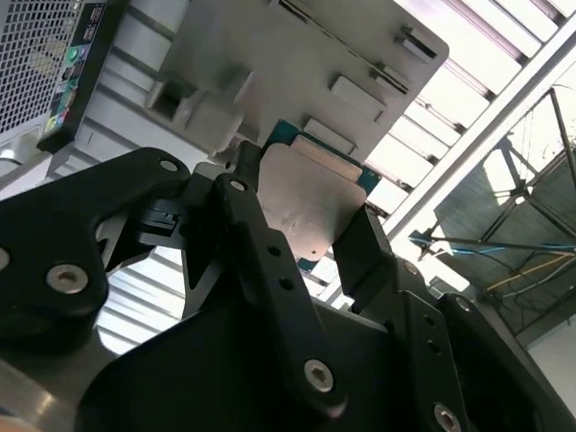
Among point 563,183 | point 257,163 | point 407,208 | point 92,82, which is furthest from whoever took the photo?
point 563,183

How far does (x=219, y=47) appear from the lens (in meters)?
0.339

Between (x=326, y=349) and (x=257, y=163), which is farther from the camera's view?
(x=257, y=163)

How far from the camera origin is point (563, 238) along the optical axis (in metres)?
1.415

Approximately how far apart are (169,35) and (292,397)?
0.358 m

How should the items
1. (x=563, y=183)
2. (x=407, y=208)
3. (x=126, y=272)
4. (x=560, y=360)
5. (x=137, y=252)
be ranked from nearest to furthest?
(x=137, y=252) < (x=407, y=208) < (x=126, y=272) < (x=560, y=360) < (x=563, y=183)

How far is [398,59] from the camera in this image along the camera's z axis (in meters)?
0.344

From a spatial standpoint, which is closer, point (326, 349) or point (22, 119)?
point (326, 349)

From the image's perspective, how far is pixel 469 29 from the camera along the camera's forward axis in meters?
0.339

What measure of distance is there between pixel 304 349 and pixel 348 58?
12.95 inches

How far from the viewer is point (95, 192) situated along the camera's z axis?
0.267 feet

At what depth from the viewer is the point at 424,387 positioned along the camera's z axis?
71mm

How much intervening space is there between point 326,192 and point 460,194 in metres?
1.340

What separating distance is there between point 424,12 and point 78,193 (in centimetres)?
34.8

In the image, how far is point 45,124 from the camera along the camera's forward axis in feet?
1.068

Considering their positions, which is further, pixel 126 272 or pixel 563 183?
pixel 563 183

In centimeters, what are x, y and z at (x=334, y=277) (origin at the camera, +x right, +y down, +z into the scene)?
(5.9, 7.6, 47.8)

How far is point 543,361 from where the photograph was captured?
124.9 cm

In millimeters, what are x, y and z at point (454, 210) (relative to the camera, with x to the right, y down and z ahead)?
(599, -21, 1371)

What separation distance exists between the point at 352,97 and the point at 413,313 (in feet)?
0.964

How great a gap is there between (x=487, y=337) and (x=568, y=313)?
142.8 cm

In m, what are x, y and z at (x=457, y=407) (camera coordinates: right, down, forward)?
(0.031, 0.035, 0.071)

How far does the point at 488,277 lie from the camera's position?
149.9 cm
